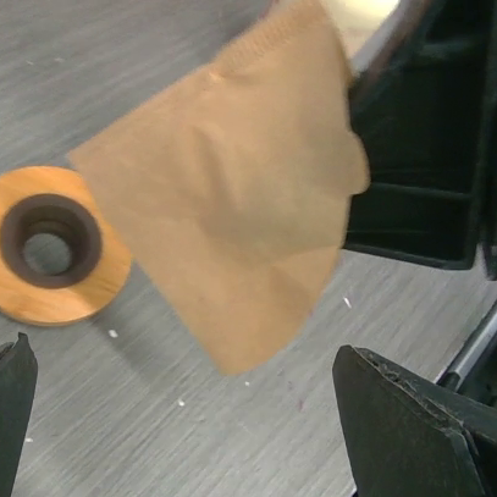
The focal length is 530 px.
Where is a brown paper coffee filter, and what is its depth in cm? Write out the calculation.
Pixel: (226, 171)
Opposite edges: (189, 76), (329, 276)
Apparent size = sqrt((329 - 189)^2 + (276 - 76)^2) = 244 px
Actual size: about 8.0 cm
Distance from the camera = focal length * actual size / apparent size = 530 * 8.0 / 244 = 17.4 cm
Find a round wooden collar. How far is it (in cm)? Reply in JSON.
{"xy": [36, 202], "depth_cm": 31.7}
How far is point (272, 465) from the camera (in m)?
0.349
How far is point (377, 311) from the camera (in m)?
0.419
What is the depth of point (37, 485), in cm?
29.5
